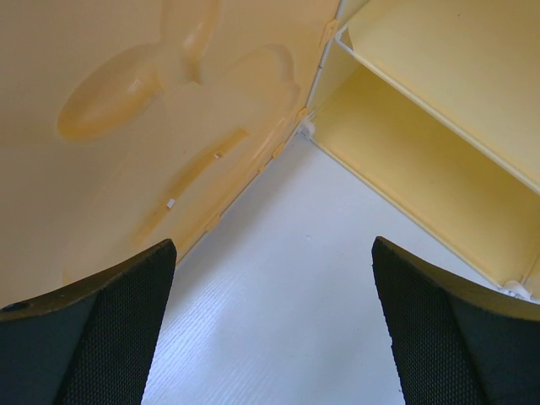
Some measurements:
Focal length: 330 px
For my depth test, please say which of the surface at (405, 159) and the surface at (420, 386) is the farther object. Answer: The surface at (405, 159)
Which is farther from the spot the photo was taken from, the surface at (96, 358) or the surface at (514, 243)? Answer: The surface at (514, 243)
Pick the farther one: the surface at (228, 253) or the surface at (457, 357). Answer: The surface at (228, 253)
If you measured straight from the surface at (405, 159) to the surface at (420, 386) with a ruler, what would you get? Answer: 39.9 centimeters
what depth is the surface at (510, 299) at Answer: 8.0 centimeters
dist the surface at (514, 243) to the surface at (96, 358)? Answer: 49.9 centimeters
